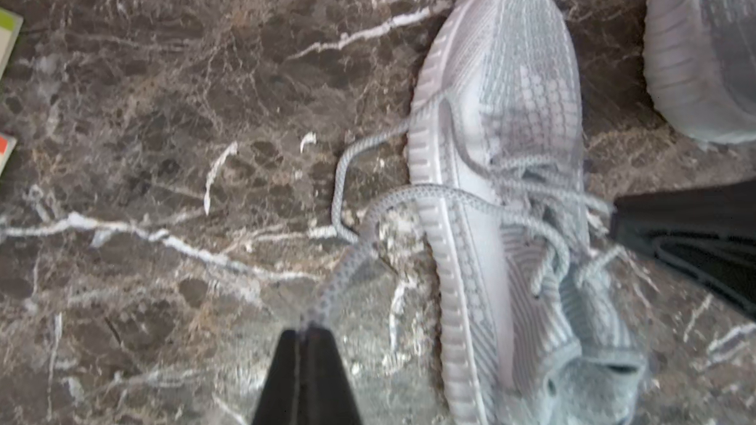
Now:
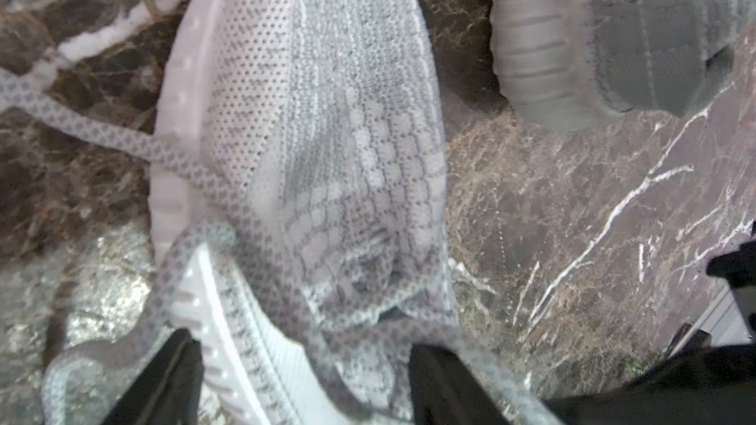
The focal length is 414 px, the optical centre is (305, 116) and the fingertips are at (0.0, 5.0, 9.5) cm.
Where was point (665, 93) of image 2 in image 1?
out of view
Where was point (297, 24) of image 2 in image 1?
[498, 25]
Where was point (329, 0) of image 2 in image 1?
[515, 20]
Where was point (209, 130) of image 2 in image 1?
[448, 67]
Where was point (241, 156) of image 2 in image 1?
[460, 79]
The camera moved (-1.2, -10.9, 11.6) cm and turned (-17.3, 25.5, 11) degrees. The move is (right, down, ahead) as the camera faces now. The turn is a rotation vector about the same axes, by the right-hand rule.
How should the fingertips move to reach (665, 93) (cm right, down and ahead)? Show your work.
Same point in image 1: out of view, so can't triangulate
Depth ~ 13.9 cm
Right of the camera = (x - centre x) * depth / focal length = (665 - 305) * 13.9 / 414 = 12.1 cm
Down from the camera = (y - centre y) * depth / focal length = (93 - 116) * 13.9 / 414 = -0.8 cm
From the fingertips = (right, down, depth) - fingertips = (12.1, -0.8, 13.9) - (0.0, 5.0, 9.5) = (12.1, -5.8, 4.4) cm
Between the fingers? no
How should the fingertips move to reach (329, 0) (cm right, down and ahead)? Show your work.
Same point in image 1: (515, 20)
Lens distortion: small, but non-square pixels can throw off triangulation
Depth ~ 10.7 cm
Right of the camera ~ 0.6 cm
Down from the camera ~ -2.8 cm
From the fingertips = (right, down, depth) - fingertips = (0.6, -2.8, 10.7) - (0.0, 5.0, 9.5) = (0.6, -7.8, 1.2) cm
Between the fingers? no
